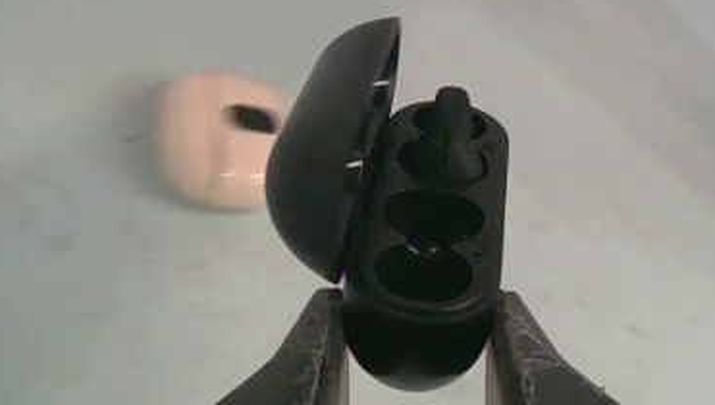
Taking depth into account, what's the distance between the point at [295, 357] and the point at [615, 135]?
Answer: 340 millimeters
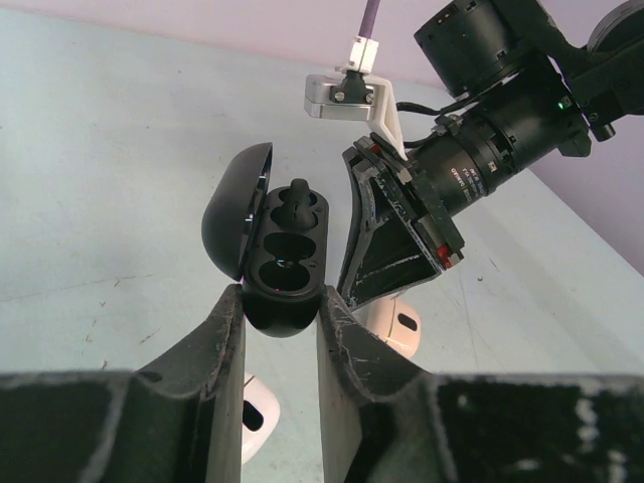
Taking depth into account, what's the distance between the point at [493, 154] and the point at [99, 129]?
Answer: 341 millimeters
